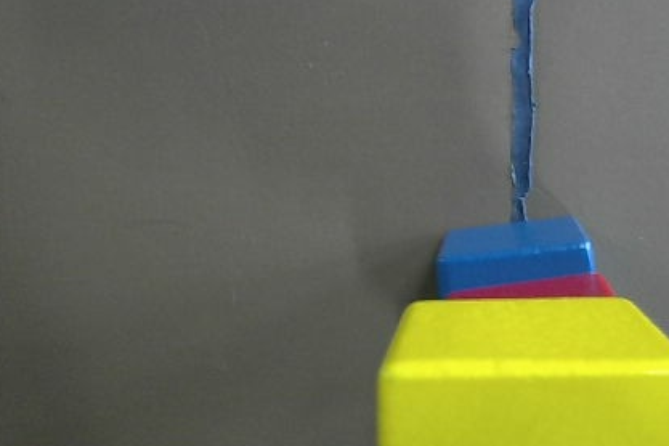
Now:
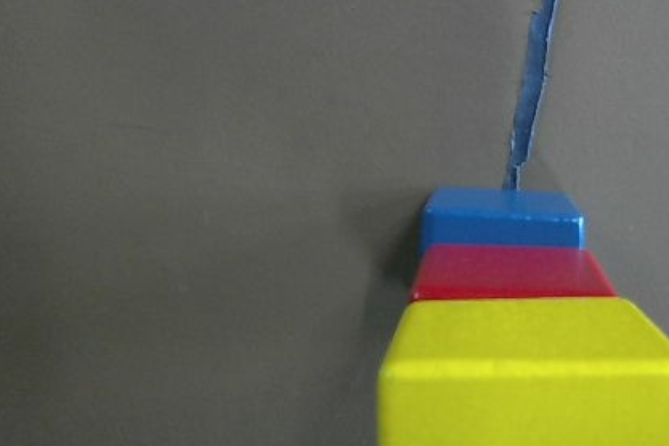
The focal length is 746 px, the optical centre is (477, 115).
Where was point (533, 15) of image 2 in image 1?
[512, 51]
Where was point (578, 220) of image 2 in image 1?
[585, 245]
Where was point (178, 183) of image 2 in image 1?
[203, 268]
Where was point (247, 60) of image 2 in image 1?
[249, 140]
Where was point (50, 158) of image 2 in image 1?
[79, 265]
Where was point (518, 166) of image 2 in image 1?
[523, 197]
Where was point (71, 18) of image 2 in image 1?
[76, 129]
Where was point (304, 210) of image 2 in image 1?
[326, 274]
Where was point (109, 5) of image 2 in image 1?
[110, 111]
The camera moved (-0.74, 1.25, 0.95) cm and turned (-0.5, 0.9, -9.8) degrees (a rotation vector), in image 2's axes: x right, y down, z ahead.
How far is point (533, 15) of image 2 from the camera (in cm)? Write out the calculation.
Match in image 1: (512, 51)
Lens distortion: small
With the camera's turn undone = (512, 51) rotated by (0.5, -0.9, 9.8) degrees = (511, 50)
Shift in y = 50 - 15 = 35 px
Pixels from centre = 50 - 115 = -65 px
Depth = (focal length * move down - pixels from centre * move ahead) / shift = (746 * 1.25 - (-65) * 0.95) / 35 = (932.5 - (-61.75)) / 35 = 994.25 / 35 = 28.4 cm
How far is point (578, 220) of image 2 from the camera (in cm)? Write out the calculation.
Match in image 1: (585, 245)
Lens distortion: small
With the camera's turn undone = (585, 245) rotated by (0.5, -0.9, 9.8) degrees = (550, 254)
Shift in y = 254 - 220 = 34 px
Pixels from centre = 254 - 115 = 139 px
Depth = (focal length * move down - pixels from centre * move ahead) / shift = (746 * 1.25 - 139 * 0.95) / 34 = (932.5 - 132.05) / 34 = 800.45 / 34 = 23.5 cm
